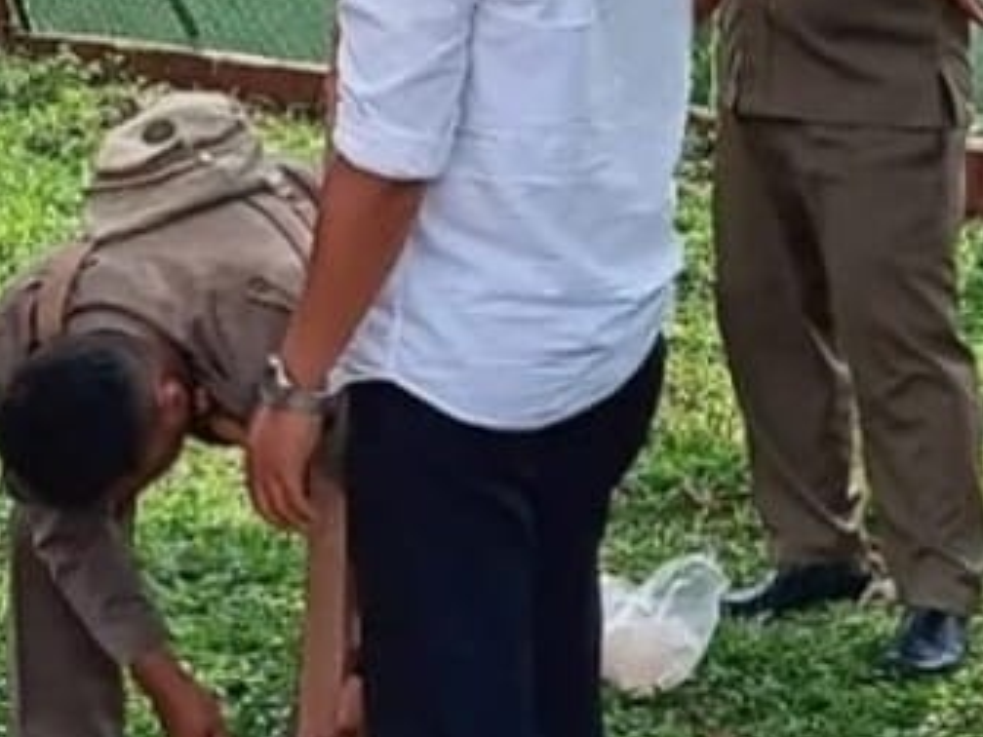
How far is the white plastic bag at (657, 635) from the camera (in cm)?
454.3
